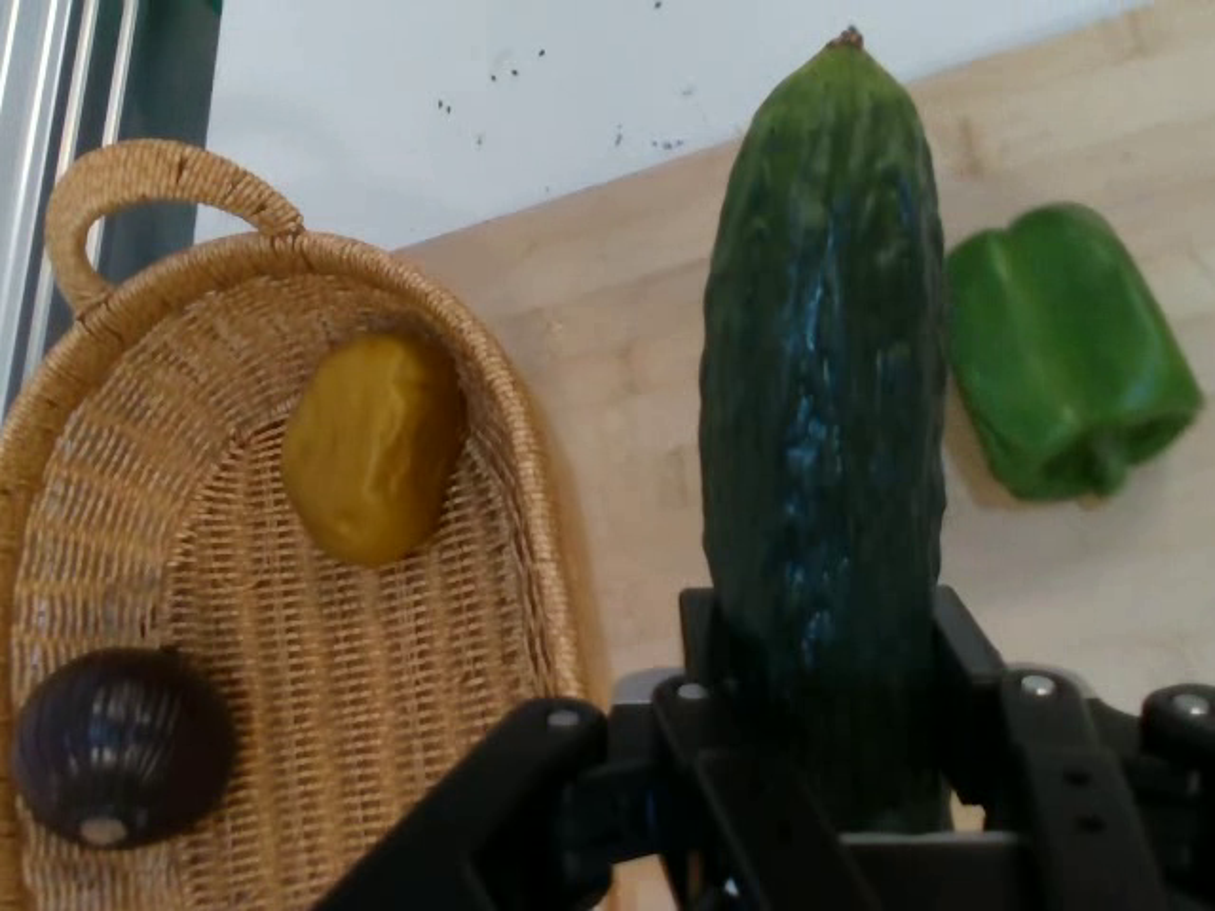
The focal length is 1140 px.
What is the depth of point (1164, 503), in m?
0.38
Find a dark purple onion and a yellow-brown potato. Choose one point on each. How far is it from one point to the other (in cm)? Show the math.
Dark purple onion: pixel (124, 744), depth ≈ 42.8 cm
Yellow-brown potato: pixel (373, 445), depth ≈ 42.9 cm
Difference in the image plane ≈ 14.3 cm
Depth difference = 42.9 − 42.8 = 0.1 cm
Distance = √(difference in the image plane² + depth difference²) = √(14.3² + 0.1²) = 14.3 cm
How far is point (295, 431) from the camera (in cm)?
44.2
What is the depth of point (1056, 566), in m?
0.39
